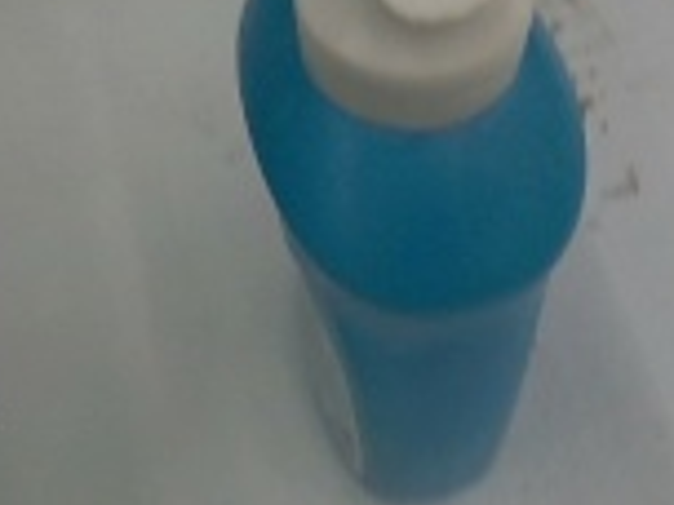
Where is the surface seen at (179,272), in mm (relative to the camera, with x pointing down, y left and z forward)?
(6, 52, 318)

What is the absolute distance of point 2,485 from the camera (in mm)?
291

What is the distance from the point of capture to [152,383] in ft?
0.995

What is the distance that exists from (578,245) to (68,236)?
170 mm

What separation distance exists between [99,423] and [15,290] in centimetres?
5.5

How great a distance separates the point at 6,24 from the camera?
0.363m

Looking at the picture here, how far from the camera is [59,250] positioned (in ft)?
1.059

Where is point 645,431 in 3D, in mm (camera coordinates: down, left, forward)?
(53, -91, 291)

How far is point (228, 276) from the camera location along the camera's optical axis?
316 mm

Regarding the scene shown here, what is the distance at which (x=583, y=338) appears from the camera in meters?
0.304

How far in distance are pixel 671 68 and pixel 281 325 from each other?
0.167 meters

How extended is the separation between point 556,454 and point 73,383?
149 millimetres

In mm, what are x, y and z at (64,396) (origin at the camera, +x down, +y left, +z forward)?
(44, 85, 302)

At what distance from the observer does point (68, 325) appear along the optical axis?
312mm

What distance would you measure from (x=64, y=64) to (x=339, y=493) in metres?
0.186

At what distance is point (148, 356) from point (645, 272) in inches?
6.32

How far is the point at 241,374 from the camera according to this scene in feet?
0.994

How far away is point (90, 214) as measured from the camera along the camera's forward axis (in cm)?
32.8
